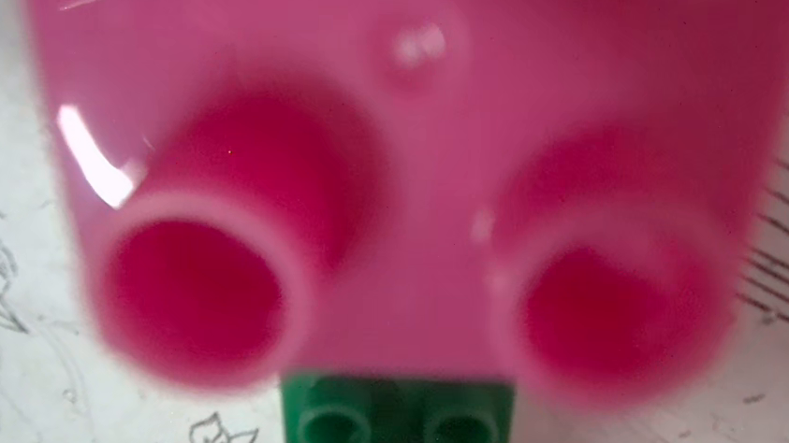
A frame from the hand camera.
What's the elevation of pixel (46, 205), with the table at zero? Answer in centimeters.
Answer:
0.0
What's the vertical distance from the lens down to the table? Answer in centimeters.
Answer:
8.3
